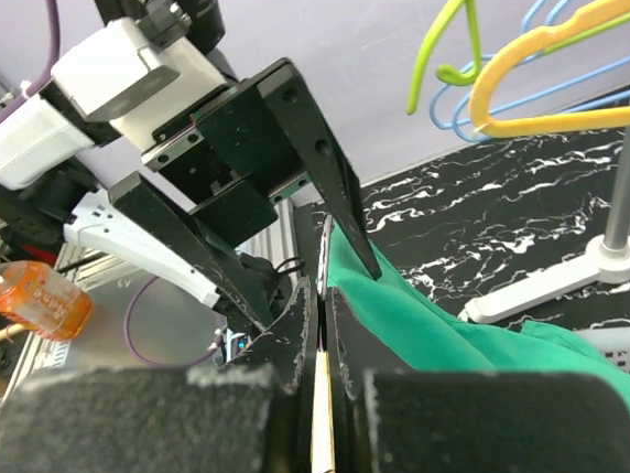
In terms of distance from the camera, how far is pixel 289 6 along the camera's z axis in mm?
630

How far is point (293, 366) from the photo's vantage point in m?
0.079

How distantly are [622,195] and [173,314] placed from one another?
67.9 cm

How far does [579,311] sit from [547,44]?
1.280ft

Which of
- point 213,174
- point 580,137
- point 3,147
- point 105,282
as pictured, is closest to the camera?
point 213,174

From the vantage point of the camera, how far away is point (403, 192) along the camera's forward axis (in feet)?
2.439

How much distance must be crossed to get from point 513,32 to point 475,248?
368 millimetres

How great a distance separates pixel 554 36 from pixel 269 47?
524mm

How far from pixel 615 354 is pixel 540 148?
1.350 ft

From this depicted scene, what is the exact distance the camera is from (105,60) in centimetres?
17.9

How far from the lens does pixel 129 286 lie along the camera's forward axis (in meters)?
0.861

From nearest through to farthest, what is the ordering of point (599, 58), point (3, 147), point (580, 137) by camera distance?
point (3, 147) < point (580, 137) < point (599, 58)

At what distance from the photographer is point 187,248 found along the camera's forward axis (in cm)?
24.6

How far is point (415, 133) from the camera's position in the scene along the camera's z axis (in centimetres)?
79.8

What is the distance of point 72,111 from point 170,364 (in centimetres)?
46.4

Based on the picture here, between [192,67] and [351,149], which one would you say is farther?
[351,149]

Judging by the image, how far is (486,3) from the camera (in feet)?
2.140

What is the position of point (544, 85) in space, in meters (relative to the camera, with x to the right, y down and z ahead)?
(0.414, -0.272, 0.758)

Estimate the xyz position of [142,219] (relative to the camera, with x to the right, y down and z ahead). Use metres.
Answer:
(-0.092, -0.009, 0.232)

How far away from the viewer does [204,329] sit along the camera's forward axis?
0.713 m

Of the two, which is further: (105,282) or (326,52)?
(105,282)

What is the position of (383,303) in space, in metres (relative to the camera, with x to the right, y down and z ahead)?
(0.038, 0.037, 0.237)

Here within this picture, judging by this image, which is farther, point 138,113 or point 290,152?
point 290,152
